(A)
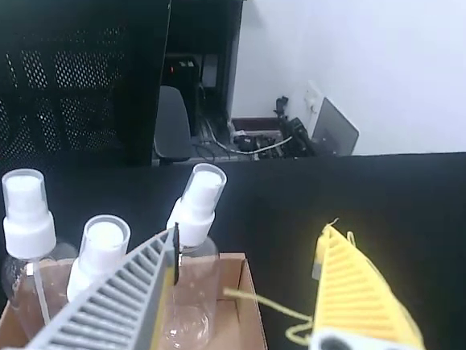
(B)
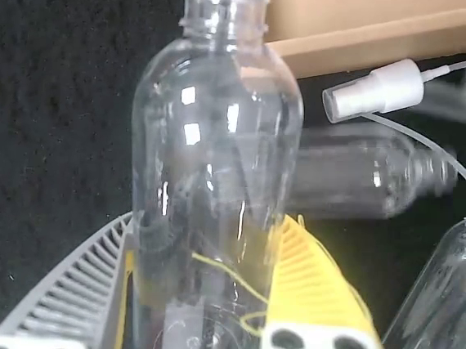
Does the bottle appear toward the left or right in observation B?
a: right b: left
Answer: a
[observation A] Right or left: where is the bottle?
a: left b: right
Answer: a
